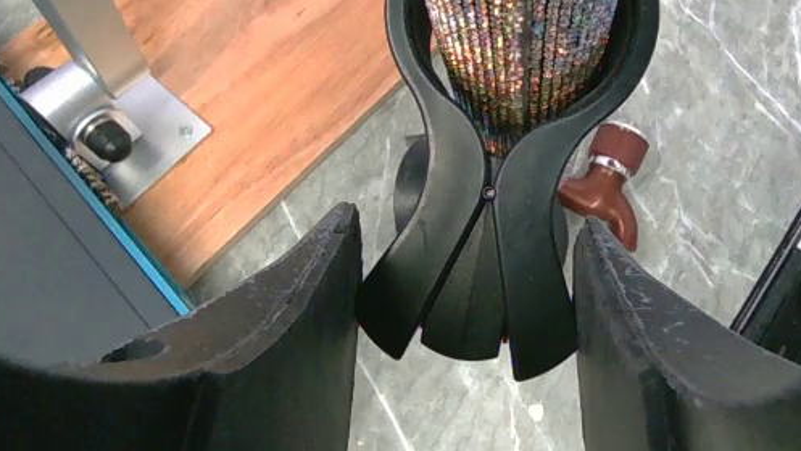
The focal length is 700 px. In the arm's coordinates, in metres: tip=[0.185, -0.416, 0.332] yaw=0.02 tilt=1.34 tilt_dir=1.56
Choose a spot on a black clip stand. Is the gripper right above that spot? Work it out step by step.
Black clip stand: at (464, 279)
Where the gripper would land: (479, 227)
Error right in the image: about -0.003 m
Error up in the image: about -0.014 m
Image right, in the arm's axes = (cos(yaw), sin(yaw)) = (cos(0.02), sin(0.02)) = (1.000, 0.020)
Image up, in the arm's axes = (-sin(yaw), cos(yaw)) = (-0.020, 1.000)
Move = error right * image right + error up * image up = -0.003 * (1.000, 0.020) + (-0.014) * (-0.020, 1.000) = (-0.003, -0.014) m
New position = tip + move = (0.185, -0.416) + (-0.003, -0.014) = (0.182, -0.430) m
Distance to move = sqrt((-0.003)^2 + (-0.014)^2) = 0.014 m
Lined up (within 0.02 m)? 0.014 < 0.02, so yes
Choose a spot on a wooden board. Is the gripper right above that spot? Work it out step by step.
Wooden board: at (250, 0)
Where the gripper would land: (479, 227)
Error right in the image: about -0.153 m
Error up in the image: about 0.269 m
Image right, in the arm's axes = (cos(yaw), sin(yaw)) = (cos(0.02), sin(0.02)) = (1.000, 0.020)
Image up, in the arm's axes = (-sin(yaw), cos(yaw)) = (-0.020, 1.000)
Move = error right * image right + error up * image up = -0.153 * (1.000, 0.020) + 0.269 * (-0.020, 1.000) = (-0.158, 0.266) m
New position = tip + move = (0.185, -0.416) + (-0.158, 0.266) = (0.027, -0.150) m
Distance to move = sqrt((-0.158)^2 + 0.266^2) = 0.309 m
Lined up (within 0.02 m)? 0.309 >= 0.02, so no
